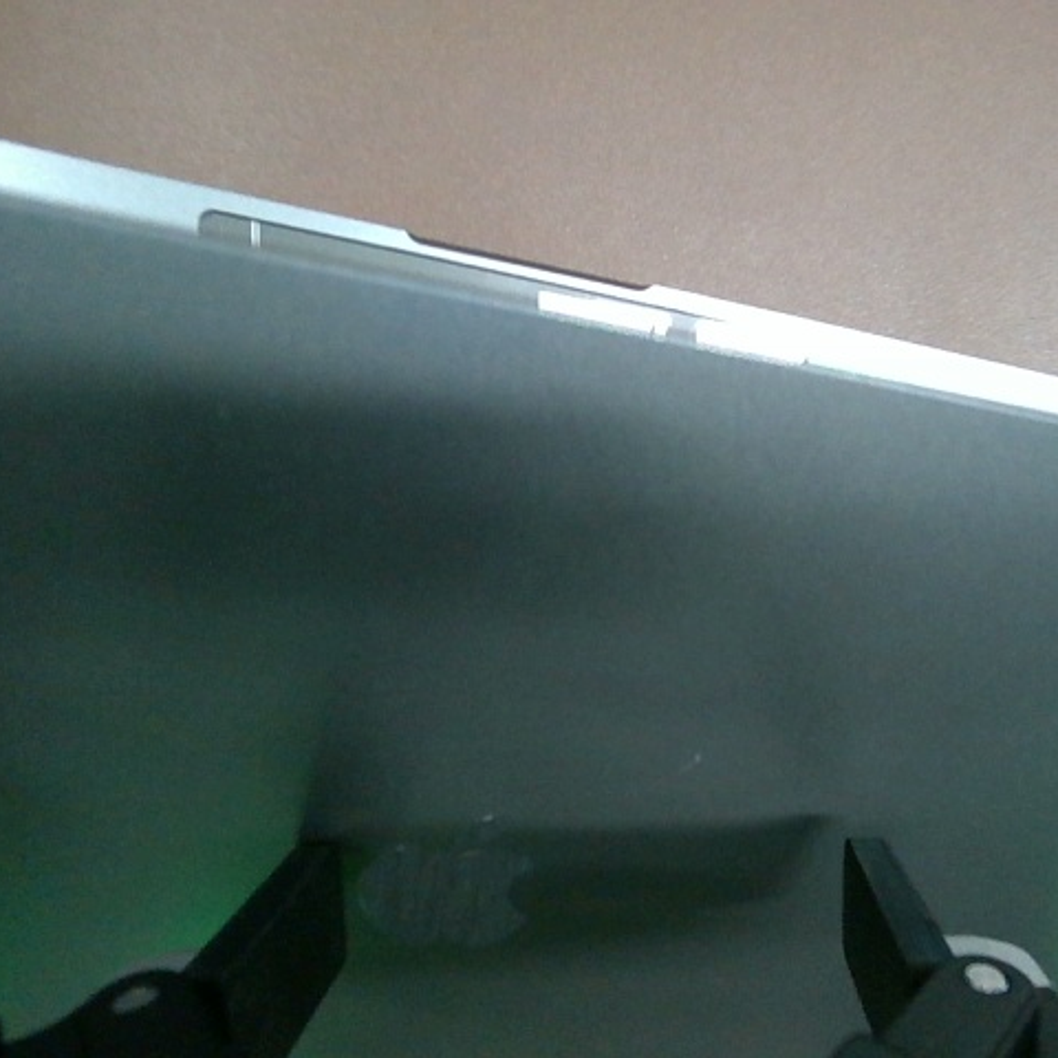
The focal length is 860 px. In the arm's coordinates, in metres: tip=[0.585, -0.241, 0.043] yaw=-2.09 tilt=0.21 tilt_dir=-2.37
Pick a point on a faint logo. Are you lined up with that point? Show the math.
Faint logo: at (450, 895)
Going straight down, the gripper lands at: (597, 861)
Offset right in the image ≈ -0.026 m
Offset up in the image ≈ 0.008 m (as if seen from straight overhead; perspective puts the point's pixel below the landing spot)
Image right, in the arm's axes = (cos(yaw), sin(yaw)) = (cos(-2.09), sin(-2.09)) = (-0.496, -0.868)
Image up, in the arm's axes = (-sin(yaw), cos(yaw)) = (0.868, -0.496)
Move = offset right · image right + offset up · image up = -0.026 · (-0.496, -0.868) + 0.008 · (0.868, -0.496) = (0.020, 0.019) m
Goal = tip + move = (0.585, -0.241) + (0.020, 0.019) = (0.605, -0.222) m
Distance to move = √(0.020² + 0.019²) = 0.028 m
Lined up (within 0.02 m)? 0.028 ≥ 0.02, so no
